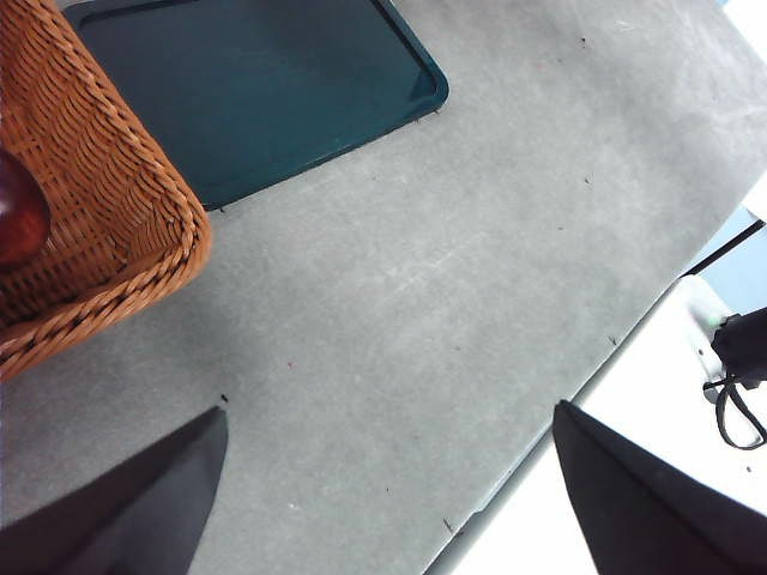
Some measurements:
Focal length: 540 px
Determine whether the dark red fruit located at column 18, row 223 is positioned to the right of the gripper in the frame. No.
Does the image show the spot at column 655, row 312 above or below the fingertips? Above.
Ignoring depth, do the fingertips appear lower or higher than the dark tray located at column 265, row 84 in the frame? Lower.
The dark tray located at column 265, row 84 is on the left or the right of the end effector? left
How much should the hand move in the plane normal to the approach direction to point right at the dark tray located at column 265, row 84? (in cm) left: 9.5 / up: 7.1
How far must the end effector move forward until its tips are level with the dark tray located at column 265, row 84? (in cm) 32.5
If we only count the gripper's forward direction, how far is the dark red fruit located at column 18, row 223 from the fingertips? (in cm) 13.8
